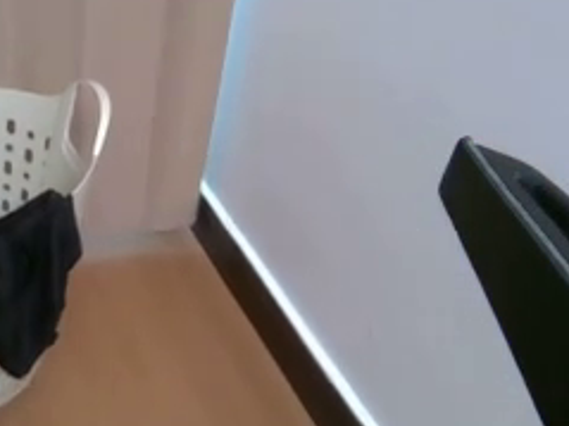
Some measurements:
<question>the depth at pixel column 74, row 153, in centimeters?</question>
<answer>99.5 centimeters</answer>
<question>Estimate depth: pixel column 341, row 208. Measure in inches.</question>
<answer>40.0 inches</answer>
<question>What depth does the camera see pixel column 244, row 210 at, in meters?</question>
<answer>1.245 meters</answer>
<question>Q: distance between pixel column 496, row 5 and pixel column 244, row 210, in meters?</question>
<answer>0.581 meters</answer>
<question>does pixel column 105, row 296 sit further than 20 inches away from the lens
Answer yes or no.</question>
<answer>yes</answer>
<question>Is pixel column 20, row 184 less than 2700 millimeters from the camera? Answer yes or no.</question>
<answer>yes</answer>
